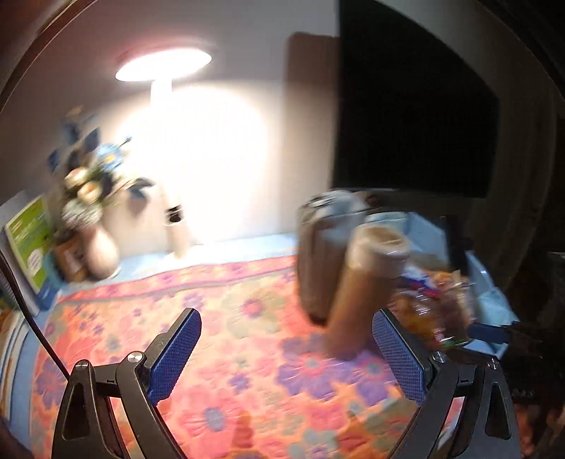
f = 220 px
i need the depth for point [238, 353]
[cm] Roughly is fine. Approximately 30cm.
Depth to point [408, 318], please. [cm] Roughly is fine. It's roughly 28cm from the lens.
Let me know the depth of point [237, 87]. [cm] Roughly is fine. Approximately 38cm.
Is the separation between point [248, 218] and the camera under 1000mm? Yes
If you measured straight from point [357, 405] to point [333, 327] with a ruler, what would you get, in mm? Estimated: 123mm.
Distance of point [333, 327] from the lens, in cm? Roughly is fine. Estimated at 29cm.
